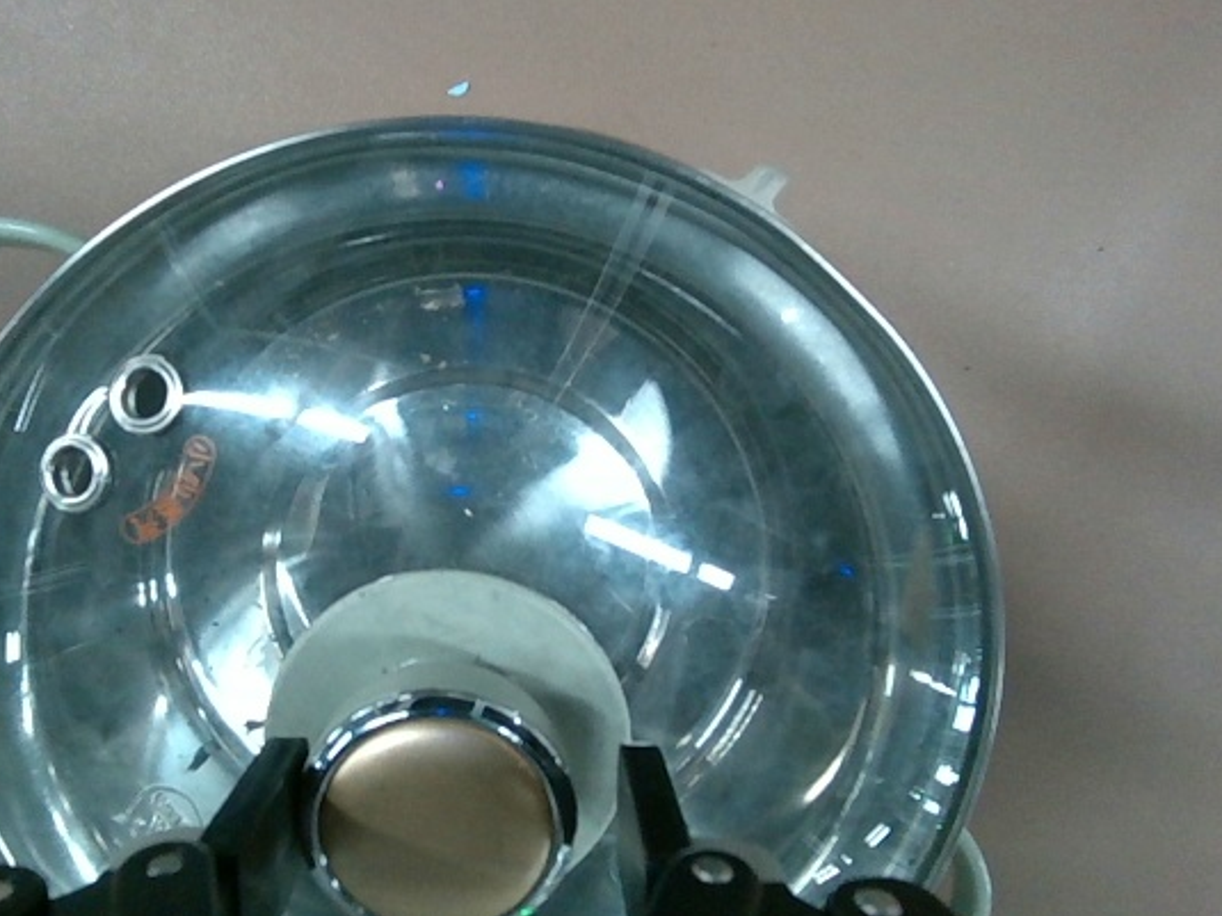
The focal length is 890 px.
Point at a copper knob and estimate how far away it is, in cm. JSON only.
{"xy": [435, 818], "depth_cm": 13.9}
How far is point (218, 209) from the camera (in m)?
0.176
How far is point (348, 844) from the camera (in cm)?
14.0
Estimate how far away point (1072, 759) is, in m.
0.345
